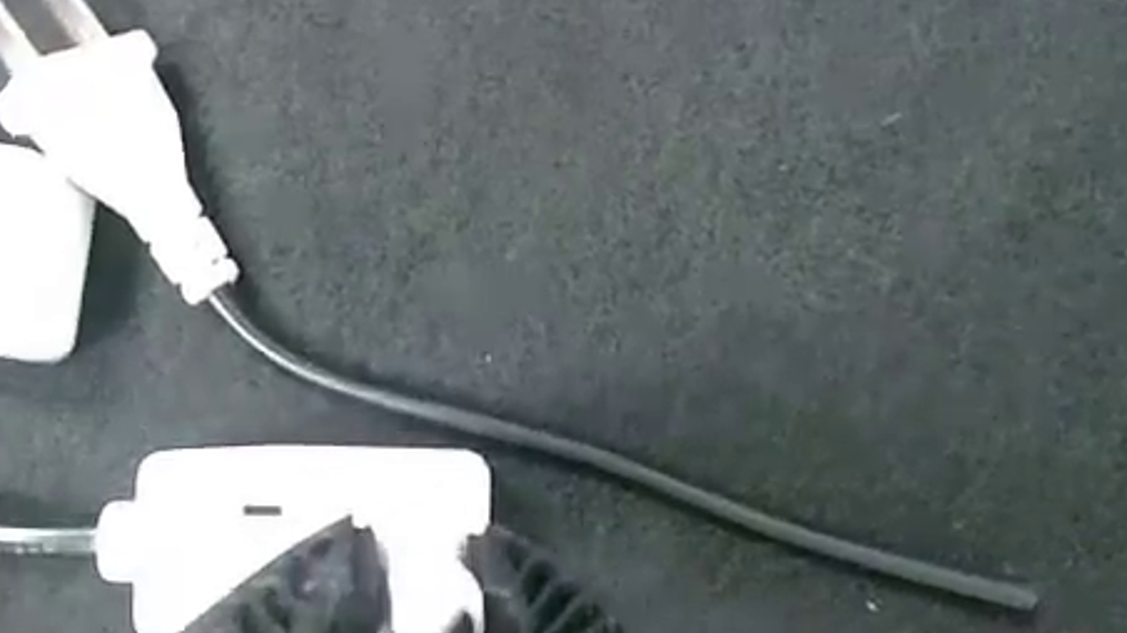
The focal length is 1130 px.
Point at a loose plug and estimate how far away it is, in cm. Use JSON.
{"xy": [105, 93], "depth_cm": 16.5}
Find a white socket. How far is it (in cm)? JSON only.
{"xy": [245, 507], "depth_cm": 16.1}
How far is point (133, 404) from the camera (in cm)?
18.0
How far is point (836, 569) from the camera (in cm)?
17.0
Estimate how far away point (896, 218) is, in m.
0.168
